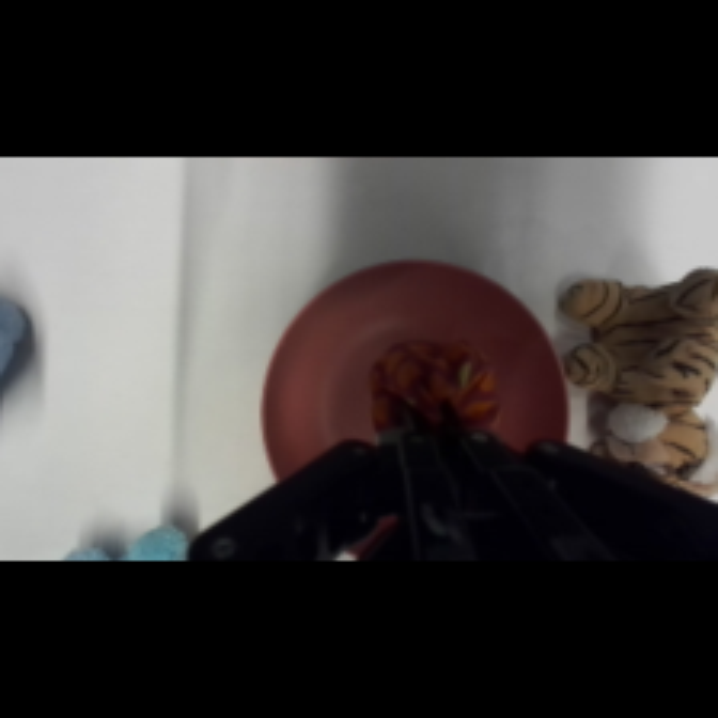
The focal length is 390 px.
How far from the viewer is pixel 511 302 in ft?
0.746

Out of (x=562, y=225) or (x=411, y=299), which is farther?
(x=562, y=225)

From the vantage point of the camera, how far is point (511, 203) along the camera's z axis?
27.8 centimetres

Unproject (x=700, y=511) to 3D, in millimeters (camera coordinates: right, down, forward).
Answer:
(76, 33, 87)

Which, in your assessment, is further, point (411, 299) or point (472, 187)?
point (472, 187)

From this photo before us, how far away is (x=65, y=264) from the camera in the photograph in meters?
0.279

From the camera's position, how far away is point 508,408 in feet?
0.847

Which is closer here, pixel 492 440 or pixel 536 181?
pixel 492 440

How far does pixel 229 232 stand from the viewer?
0.278 meters

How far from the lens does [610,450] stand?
0.827 ft

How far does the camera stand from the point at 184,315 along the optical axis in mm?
279

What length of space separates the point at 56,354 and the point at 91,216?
0.103m

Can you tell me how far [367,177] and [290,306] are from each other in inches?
4.22

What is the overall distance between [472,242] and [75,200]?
0.286m

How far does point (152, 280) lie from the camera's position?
27.9cm

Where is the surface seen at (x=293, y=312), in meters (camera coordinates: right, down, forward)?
(-0.048, -0.037, 0.279)

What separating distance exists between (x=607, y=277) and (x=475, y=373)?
7.73 inches
